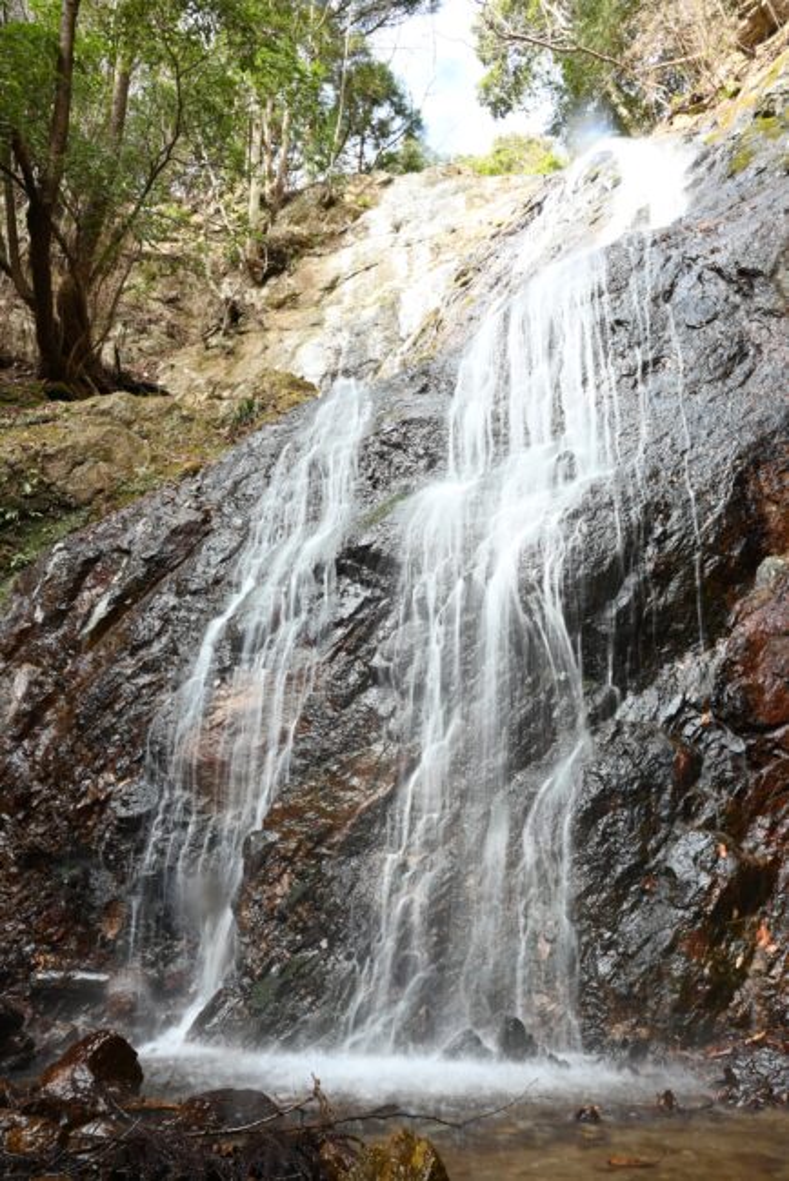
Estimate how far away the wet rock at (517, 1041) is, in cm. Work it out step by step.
Edge pixels: (515, 1017), (515, 1060)
Actual span ≈ 25.0 cm
Span in pixels = 1060 - 1017 = 43 px
Focal length ≈ 880 px
Depth = focal length × actual span / span in pixels = 880 × 25.0 / 43 = 511.6 cm
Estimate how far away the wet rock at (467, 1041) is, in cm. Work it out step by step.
Edge pixels: (443, 1051), (491, 1050)
Actual span ≈ 28.1 cm
Span in pixels = √((491 - 443)² + (1051 - 1050)²) = 48 px
Depth = focal length × actual span / span in pixels = 880 × 28.1 / 48 = 515.2 cm
